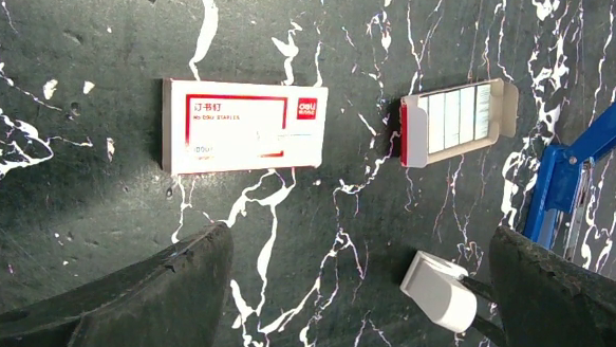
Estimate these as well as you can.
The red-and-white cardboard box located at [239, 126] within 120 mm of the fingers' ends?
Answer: Yes.
